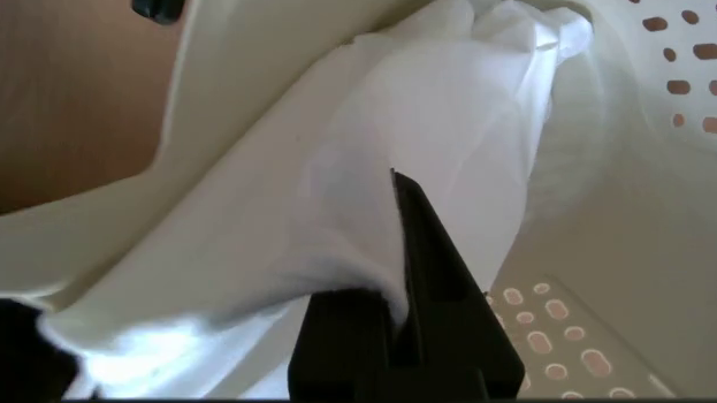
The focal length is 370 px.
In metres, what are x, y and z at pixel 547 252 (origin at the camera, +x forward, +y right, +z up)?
(0.433, 0.217, -0.059)

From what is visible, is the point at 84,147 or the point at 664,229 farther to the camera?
the point at 84,147

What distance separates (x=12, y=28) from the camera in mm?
422

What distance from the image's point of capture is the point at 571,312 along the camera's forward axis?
0.371m

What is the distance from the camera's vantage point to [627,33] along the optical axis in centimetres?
33.7

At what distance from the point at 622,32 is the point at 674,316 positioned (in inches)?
9.79

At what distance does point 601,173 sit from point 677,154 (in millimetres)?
70

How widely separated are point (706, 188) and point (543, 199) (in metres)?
0.144

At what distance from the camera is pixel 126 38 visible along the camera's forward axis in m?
0.421

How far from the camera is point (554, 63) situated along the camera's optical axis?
1.165 feet

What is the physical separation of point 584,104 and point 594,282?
183 millimetres

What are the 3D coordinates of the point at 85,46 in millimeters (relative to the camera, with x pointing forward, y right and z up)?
(425, -315, 179)

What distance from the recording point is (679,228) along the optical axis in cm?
32.9

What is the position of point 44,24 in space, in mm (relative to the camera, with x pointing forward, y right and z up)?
(419, -359, 202)

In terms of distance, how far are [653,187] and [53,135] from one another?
2.222 ft

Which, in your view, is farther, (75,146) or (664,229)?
(75,146)

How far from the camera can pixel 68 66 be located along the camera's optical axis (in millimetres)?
433

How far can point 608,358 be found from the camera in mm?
317

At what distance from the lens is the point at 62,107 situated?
1.473 ft

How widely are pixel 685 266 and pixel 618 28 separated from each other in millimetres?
215

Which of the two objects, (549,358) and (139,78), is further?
(139,78)
